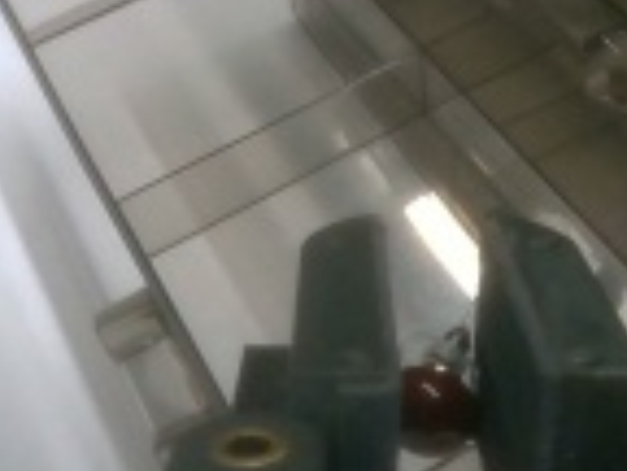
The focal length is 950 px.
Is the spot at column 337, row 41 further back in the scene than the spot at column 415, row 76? Yep
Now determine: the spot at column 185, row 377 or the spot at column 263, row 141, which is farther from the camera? spot at column 263, row 141
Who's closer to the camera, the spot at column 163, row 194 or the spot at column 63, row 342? spot at column 163, row 194
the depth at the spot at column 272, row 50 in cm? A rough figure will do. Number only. 26
